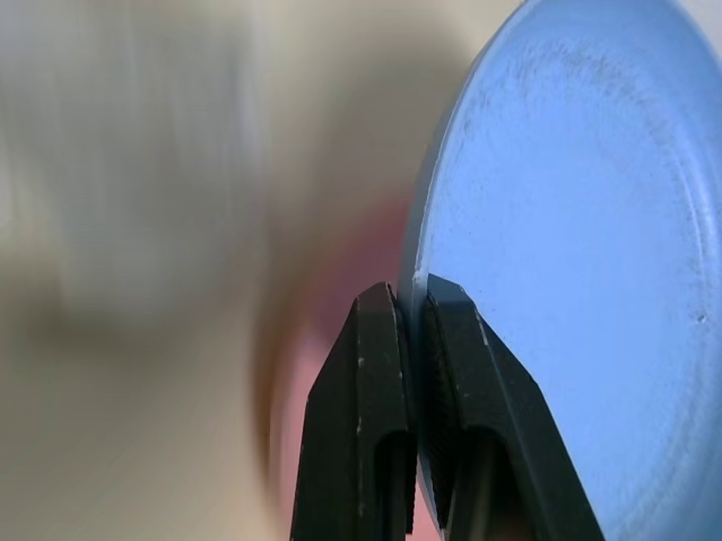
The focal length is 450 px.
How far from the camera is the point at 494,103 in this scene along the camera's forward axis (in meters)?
0.123

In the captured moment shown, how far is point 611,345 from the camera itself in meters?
0.158

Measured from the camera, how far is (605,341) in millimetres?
156

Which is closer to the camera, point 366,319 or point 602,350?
point 366,319

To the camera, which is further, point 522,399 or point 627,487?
point 627,487

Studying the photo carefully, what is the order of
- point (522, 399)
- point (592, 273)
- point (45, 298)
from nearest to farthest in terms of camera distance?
1. point (522, 399)
2. point (45, 298)
3. point (592, 273)

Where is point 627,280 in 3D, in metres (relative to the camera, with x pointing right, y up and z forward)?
(0.099, -0.004, 0.166)

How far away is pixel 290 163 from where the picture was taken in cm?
17.1

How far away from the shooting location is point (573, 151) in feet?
0.481

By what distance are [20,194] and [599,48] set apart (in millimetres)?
177

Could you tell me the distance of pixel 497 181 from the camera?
126 millimetres

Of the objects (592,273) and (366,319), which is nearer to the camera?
(366,319)

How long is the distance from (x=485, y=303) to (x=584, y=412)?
0.199ft

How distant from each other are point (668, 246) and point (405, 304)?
15.3cm

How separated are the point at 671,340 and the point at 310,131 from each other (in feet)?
0.554

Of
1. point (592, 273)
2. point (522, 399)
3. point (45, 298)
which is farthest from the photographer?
point (592, 273)

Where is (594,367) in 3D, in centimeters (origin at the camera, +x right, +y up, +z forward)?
(8.0, -3.3, 15.2)

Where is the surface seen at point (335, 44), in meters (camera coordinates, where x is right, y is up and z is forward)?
(-0.011, 0.099, 0.193)

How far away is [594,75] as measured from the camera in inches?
5.82

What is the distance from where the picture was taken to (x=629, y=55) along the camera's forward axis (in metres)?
0.154

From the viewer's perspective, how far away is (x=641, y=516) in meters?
0.159

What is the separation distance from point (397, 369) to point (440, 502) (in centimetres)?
2.2

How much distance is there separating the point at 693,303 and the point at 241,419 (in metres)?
0.188
